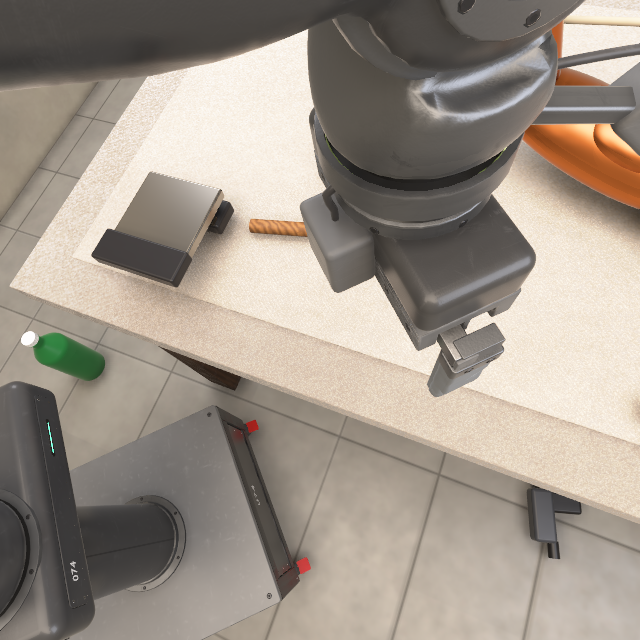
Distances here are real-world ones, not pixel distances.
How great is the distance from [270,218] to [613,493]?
1.926ft

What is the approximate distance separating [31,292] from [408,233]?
2.466 feet

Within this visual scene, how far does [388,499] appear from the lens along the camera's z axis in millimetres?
1260

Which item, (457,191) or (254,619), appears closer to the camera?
(457,191)

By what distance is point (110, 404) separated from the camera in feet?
4.826

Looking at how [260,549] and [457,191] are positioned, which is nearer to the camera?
[457,191]

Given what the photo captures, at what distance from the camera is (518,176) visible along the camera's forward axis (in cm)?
68.2

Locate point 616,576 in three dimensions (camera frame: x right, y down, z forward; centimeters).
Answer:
(74.9, 64.8, 112.8)

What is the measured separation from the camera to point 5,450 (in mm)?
587

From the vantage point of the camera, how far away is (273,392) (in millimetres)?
1416

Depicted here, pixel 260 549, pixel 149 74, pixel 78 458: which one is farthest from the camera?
pixel 78 458

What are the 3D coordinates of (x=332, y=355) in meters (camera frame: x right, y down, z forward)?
(0.017, 0.049, 0.619)

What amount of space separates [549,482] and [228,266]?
1.712ft

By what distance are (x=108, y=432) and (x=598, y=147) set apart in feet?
4.828

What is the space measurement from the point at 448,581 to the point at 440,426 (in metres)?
0.837

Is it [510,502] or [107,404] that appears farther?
[107,404]

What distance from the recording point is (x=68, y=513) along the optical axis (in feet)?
1.970

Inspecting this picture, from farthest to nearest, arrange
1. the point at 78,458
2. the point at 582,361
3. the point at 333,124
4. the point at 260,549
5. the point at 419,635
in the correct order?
the point at 78,458, the point at 419,635, the point at 260,549, the point at 582,361, the point at 333,124

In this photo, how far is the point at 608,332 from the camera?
0.580 m

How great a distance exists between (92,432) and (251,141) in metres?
1.132

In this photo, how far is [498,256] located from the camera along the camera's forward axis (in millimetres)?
159

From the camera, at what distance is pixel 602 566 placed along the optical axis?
1.139 m

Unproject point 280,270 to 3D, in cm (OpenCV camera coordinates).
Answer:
(-6.0, -7.5, 67.5)
